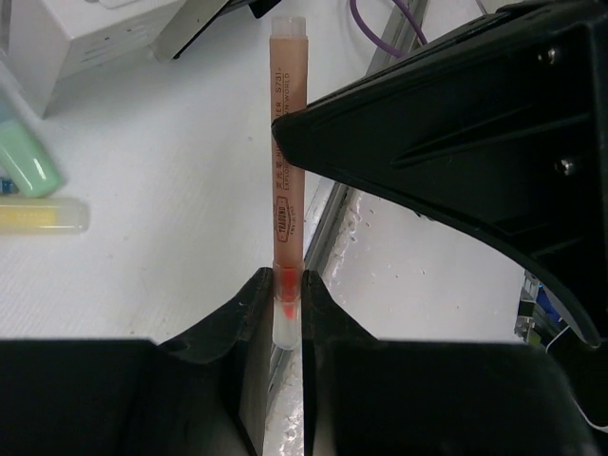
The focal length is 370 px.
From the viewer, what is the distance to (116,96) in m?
0.273

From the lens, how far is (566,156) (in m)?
0.098

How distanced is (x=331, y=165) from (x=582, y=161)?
0.216 ft

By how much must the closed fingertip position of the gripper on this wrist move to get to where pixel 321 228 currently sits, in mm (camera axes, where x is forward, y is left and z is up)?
(261, -29, 23)

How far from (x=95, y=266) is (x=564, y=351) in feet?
0.929

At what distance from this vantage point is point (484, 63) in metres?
0.091

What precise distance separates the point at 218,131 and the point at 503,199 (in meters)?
0.266

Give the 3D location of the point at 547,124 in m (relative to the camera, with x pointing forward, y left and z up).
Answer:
(0.092, -0.062, 0.027)

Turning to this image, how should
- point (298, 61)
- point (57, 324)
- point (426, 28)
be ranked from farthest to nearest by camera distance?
point (426, 28), point (57, 324), point (298, 61)

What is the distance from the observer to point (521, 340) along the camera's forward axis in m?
0.746

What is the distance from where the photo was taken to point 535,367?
33 mm

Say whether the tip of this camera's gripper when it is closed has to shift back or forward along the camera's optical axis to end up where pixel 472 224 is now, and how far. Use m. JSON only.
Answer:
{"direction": "back", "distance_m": 0.038}

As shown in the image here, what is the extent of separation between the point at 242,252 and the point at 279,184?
22.4 centimetres

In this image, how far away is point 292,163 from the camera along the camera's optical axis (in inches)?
4.49

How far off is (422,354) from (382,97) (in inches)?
3.25

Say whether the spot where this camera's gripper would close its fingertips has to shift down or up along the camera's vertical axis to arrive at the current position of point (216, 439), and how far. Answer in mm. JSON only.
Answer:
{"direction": "down", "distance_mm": 18}

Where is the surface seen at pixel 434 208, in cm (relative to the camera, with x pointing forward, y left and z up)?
(11.2, -4.0, 0.8)

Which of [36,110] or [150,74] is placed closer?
[36,110]

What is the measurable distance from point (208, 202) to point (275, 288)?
0.195 metres

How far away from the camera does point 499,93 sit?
9.5 cm

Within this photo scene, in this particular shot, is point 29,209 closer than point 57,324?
Yes

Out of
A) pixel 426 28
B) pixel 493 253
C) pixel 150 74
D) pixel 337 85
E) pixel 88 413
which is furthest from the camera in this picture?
pixel 493 253

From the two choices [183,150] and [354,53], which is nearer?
[183,150]

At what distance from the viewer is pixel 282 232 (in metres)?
0.131

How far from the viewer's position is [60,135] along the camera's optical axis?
0.250 meters

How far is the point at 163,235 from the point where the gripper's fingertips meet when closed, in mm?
179

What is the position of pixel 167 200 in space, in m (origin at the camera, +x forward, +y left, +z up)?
(0.297, 0.106, 0.026)
